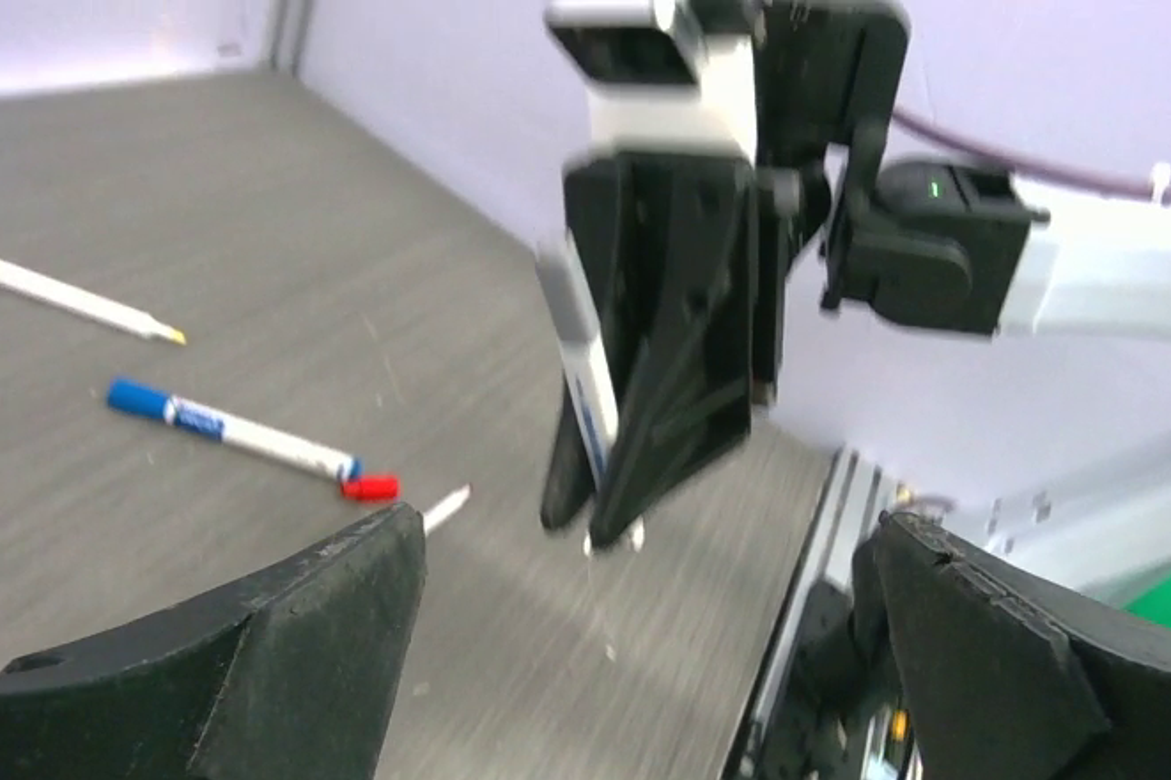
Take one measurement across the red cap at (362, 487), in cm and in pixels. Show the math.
Actual size ≈ 3.3 cm
Edges: (342, 487), (399, 487)
Size in the image = 399 - 342 = 57 px
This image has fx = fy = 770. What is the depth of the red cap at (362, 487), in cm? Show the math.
Depth = focal length · actual size / size in the image = 770 · 3.3 / 57 = 44.6 cm
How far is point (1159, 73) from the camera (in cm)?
55.3
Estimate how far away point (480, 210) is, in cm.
78.4
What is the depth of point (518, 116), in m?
0.745
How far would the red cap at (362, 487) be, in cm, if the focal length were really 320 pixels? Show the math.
Depth = focal length · actual size / size in the image = 320 · 3.3 / 57 = 18.5 cm
